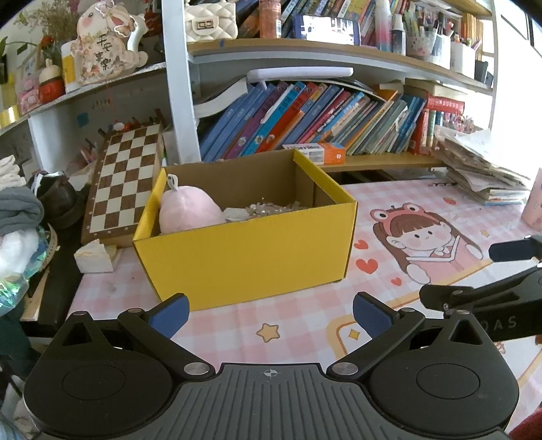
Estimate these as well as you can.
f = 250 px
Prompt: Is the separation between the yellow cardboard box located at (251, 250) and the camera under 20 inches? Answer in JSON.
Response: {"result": true}

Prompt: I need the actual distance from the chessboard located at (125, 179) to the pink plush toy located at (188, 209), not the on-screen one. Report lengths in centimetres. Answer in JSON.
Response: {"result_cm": 25.2}

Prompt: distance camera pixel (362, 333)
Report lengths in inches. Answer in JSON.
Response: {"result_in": 10.4}

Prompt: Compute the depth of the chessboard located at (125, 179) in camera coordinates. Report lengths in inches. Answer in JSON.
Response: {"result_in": 16.5}

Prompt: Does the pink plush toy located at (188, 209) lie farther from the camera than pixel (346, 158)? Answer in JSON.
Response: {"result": false}

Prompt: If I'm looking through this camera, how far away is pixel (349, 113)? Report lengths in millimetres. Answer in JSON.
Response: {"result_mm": 570}

